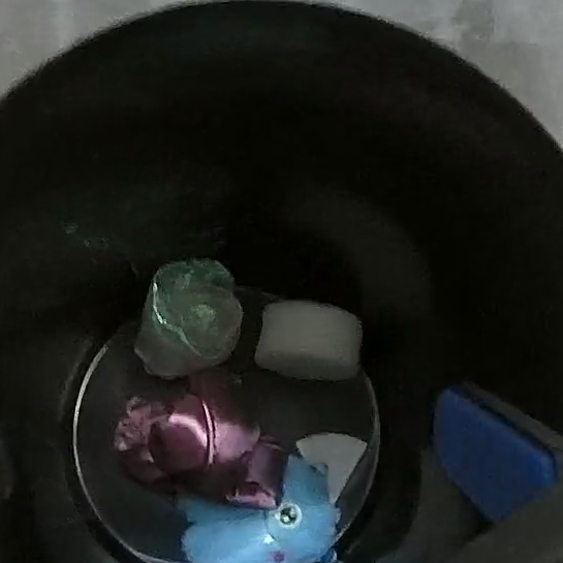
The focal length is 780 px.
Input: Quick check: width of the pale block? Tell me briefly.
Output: 5.8 cm
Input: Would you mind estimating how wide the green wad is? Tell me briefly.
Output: Approximately 5.5 cm.
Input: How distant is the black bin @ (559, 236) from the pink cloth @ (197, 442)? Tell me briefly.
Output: Just about 20.7 cm.
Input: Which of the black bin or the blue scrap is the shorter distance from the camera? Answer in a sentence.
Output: It's the black bin.
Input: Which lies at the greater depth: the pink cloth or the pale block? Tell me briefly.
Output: Farther: the pale block
